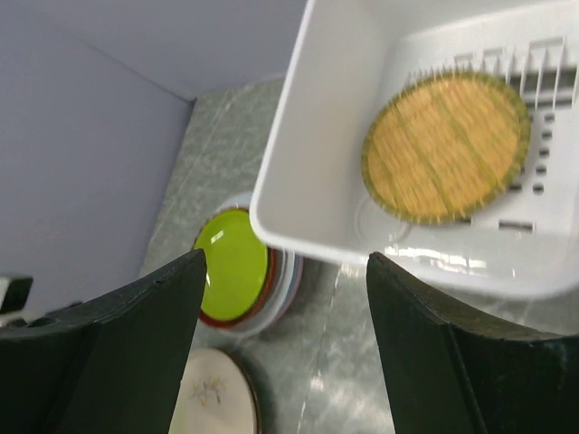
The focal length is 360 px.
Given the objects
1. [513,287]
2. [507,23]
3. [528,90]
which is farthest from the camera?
[507,23]

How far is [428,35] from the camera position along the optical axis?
45.5 cm

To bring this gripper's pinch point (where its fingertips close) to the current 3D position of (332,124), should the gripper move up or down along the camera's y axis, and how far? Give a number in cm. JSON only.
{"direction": "up", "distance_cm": 12.6}

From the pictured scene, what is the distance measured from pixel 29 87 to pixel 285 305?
0.616 m

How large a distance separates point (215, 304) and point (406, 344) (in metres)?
0.433

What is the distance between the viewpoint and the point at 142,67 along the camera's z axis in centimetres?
75.8

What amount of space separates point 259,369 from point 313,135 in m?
0.339

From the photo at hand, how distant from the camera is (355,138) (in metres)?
0.452

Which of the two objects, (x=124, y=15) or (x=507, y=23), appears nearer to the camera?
(x=507, y=23)

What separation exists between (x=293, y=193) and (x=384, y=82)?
0.710 ft

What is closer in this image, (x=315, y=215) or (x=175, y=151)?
(x=315, y=215)

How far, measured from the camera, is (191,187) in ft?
2.471

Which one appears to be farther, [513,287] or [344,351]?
[344,351]

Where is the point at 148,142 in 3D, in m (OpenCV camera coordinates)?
(-0.340, -0.168, 0.815)

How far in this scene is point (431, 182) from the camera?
0.389 metres

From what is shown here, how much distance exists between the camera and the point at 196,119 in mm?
818

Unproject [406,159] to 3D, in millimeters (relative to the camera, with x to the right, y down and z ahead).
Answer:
(129, -65, 415)

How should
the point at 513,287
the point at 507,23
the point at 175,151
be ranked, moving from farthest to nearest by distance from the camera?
1. the point at 175,151
2. the point at 507,23
3. the point at 513,287

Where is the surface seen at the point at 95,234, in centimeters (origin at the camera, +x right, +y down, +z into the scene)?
(-42.5, 4.1, 74.6)

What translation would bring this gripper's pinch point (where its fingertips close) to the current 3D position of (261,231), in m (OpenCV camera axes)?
(-0.028, -0.002, 0.192)

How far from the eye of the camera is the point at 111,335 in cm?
7.5

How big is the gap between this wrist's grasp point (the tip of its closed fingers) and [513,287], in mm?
142

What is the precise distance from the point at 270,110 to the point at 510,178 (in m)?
0.440

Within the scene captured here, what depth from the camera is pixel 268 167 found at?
36.3 cm

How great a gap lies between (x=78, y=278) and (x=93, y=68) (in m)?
0.432

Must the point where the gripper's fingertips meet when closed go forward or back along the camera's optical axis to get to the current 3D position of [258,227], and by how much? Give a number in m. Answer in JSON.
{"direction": "forward", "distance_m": 0.197}

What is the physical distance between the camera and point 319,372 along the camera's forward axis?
45.0 cm
